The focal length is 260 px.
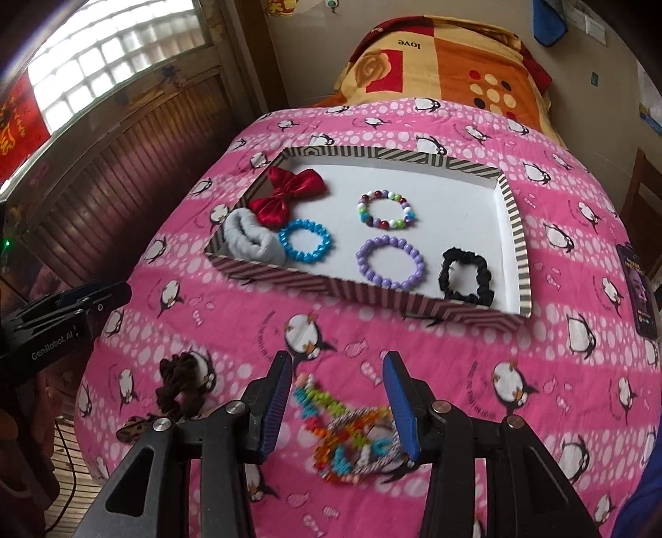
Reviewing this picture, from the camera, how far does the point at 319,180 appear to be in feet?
1.034

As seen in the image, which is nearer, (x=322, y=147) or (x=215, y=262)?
(x=215, y=262)

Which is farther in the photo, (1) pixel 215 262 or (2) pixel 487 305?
(1) pixel 215 262

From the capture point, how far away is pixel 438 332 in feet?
0.677

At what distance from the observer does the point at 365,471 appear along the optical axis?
14.4 cm

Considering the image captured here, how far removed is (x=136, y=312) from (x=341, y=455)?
308 millimetres

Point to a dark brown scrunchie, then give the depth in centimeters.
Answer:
(182,383), 18.9 centimeters

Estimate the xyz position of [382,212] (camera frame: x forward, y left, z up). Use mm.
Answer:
(287, -58, 96)

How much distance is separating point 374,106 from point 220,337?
0.502 metres

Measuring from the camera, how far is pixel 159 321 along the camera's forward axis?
0.254 metres

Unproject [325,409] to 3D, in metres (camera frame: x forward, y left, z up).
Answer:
(0.186, 0.006, -0.091)

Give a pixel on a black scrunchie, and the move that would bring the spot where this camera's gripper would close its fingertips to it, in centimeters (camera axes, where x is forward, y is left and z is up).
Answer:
(466, 276), offset (9.7, -13.0, 5.3)

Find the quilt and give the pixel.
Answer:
(447, 62)

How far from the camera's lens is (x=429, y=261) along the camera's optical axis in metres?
0.243

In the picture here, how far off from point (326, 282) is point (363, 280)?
4.4cm

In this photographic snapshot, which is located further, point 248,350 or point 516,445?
point 248,350

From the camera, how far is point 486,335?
0.197m

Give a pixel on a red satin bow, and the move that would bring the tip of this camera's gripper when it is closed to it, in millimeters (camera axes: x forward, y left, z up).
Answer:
(290, 193), offset (177, 56, 165)

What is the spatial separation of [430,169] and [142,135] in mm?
555

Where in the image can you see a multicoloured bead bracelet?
(387, 210)

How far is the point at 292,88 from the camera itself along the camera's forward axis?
657 mm

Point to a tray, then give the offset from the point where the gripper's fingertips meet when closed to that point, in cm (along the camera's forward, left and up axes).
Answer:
(515, 232), offset (8.8, -19.5, 10.2)

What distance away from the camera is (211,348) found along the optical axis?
230 millimetres
